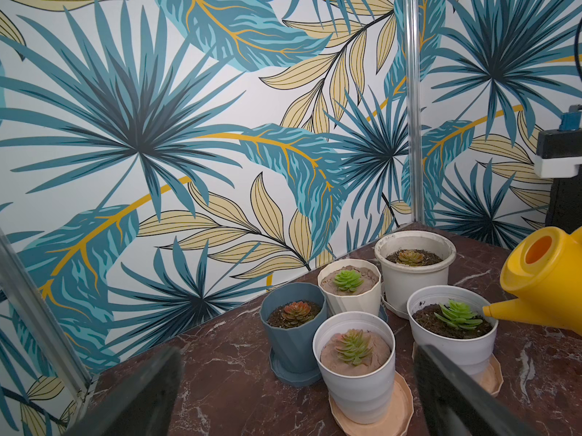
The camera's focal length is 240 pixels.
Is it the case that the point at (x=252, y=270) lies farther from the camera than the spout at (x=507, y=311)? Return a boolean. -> true
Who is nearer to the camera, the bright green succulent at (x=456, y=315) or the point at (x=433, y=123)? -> The bright green succulent at (x=456, y=315) is nearer the lens.
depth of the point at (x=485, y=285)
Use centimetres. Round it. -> The point at (x=485, y=285) sits about 60 centimetres away.
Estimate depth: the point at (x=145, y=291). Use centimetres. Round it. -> Depth: 65 centimetres.
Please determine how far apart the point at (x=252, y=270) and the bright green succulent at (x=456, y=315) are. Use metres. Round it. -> Somewhere around 0.54 metres.
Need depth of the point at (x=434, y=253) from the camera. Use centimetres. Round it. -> About 59 centimetres from the camera.
